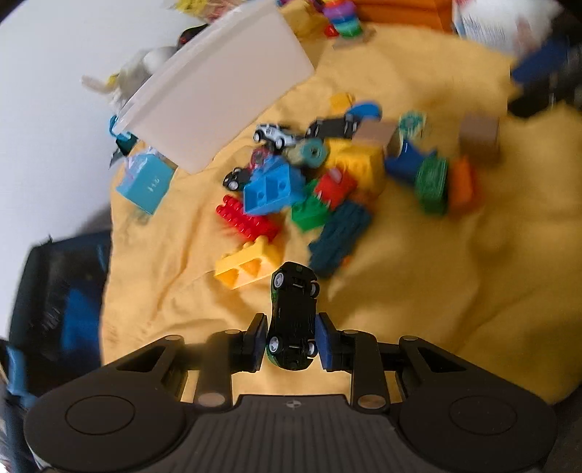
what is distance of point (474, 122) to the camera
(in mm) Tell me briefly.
Around 142 mm.
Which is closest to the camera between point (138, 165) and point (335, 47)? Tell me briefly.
Point (335, 47) is the nearer one.
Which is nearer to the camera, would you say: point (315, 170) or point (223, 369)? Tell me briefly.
It looks like point (223, 369) is nearer.
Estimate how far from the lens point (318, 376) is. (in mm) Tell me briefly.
Roughly 161 mm from the viewpoint.
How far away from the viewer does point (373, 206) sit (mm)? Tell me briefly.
Roughly 192 mm from the viewpoint.
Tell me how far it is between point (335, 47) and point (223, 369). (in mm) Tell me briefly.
Somewhere around 449 mm.
